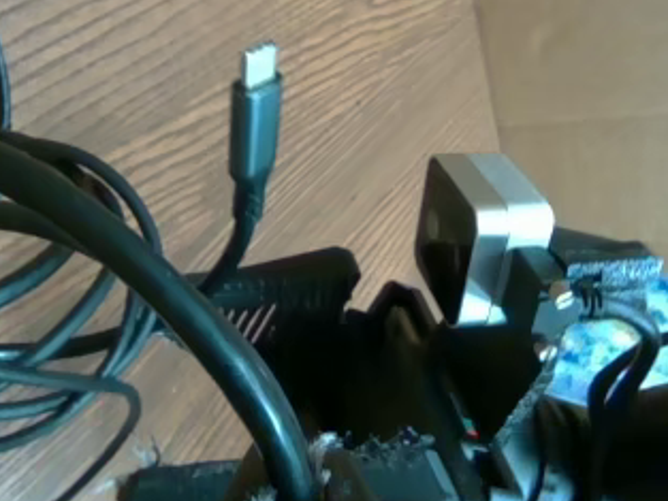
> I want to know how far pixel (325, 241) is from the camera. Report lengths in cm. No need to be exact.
The depth is 55 centimeters.
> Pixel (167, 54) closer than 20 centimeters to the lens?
No.
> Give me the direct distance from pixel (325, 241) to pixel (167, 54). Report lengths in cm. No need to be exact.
I'd say 20 centimeters.
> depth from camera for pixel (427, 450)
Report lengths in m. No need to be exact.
It's about 0.19 meters away.
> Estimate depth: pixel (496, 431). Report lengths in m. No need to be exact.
Pixel (496, 431) sits about 0.21 meters away.
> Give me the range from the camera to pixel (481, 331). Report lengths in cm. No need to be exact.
About 21 centimeters from the camera.
